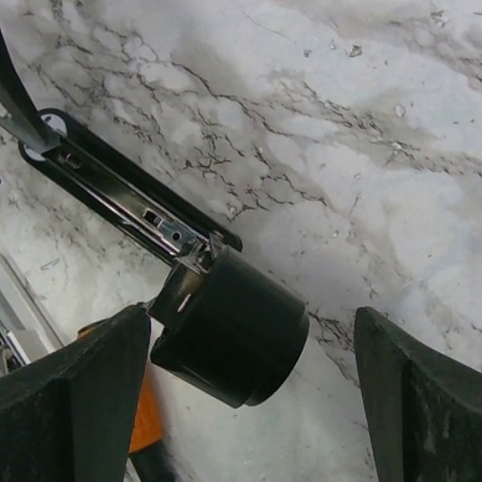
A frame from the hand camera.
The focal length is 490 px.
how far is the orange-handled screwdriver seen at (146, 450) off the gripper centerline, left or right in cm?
left 5.1 cm
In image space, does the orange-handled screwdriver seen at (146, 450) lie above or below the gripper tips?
below
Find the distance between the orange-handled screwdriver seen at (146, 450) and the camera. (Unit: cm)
approx. 22.9 cm
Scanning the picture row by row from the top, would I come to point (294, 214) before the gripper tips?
yes
